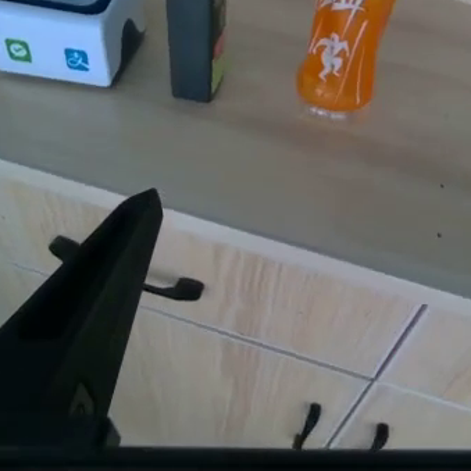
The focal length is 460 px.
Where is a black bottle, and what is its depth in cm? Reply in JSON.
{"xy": [185, 0], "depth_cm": 32.8}
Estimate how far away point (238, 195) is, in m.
0.34
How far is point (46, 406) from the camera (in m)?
0.07
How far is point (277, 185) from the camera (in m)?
0.35
